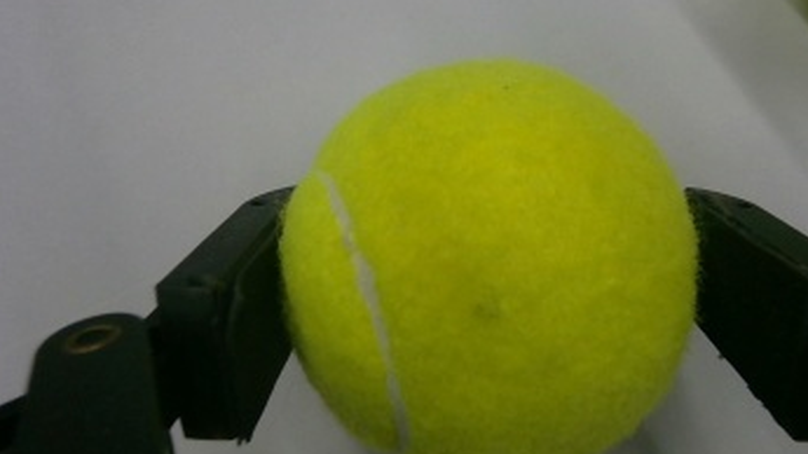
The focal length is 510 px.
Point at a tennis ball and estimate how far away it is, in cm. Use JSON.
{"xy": [488, 242], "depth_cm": 4.9}
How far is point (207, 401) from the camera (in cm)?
6.2
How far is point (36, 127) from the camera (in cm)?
13.9
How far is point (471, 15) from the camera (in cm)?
14.3
